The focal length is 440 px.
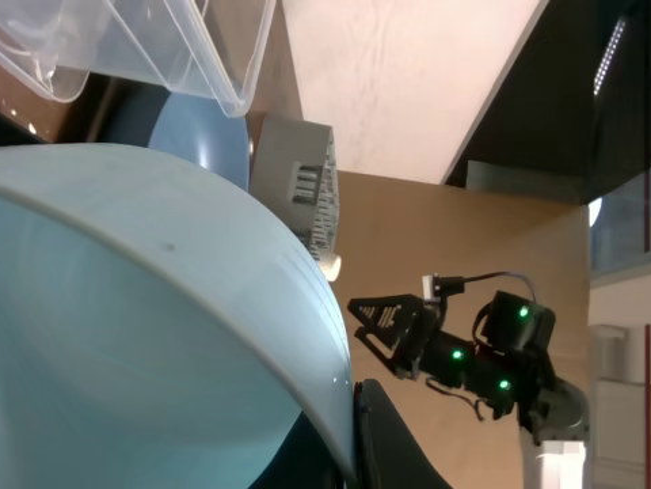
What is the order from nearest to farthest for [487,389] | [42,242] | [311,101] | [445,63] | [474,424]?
1. [42,242]
2. [487,389]
3. [445,63]
4. [311,101]
5. [474,424]

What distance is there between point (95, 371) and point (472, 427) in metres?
1.079

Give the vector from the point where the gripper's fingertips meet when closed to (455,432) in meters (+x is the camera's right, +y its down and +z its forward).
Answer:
(0.309, 0.417, 0.945)

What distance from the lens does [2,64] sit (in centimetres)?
20.0

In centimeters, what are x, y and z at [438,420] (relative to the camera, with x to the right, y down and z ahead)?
(27.4, 42.4, 104.8)

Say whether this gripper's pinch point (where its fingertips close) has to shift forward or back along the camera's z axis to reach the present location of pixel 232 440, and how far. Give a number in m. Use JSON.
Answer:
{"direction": "forward", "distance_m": 0.045}

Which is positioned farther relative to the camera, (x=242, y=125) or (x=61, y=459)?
(x=242, y=125)

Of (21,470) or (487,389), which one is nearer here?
(21,470)

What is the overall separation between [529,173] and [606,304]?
88.49 inches

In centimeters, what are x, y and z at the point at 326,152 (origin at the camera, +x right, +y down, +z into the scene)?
(0.2, -13.3, 64.3)

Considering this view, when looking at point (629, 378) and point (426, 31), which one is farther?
point (629, 378)

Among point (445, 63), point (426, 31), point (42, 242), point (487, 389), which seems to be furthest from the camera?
point (445, 63)

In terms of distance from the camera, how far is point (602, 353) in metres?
3.070

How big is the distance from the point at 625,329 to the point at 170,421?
11.711ft

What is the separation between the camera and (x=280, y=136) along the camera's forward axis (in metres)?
0.646

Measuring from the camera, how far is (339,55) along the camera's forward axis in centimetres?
74.1

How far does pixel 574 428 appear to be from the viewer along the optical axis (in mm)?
464

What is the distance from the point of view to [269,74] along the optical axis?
642 millimetres

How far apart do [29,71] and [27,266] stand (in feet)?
0.473

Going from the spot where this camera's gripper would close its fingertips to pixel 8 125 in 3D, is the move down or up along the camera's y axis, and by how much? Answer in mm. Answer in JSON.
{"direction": "up", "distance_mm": 89}

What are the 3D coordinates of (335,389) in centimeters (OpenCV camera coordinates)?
(0.2, 2.4, 7.3)

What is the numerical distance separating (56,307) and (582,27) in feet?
2.630

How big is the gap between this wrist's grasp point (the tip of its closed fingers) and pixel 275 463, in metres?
0.037

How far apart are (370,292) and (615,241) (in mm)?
2385

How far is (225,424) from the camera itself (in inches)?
5.55

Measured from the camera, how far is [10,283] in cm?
11.7

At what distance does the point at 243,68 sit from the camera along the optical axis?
227 mm
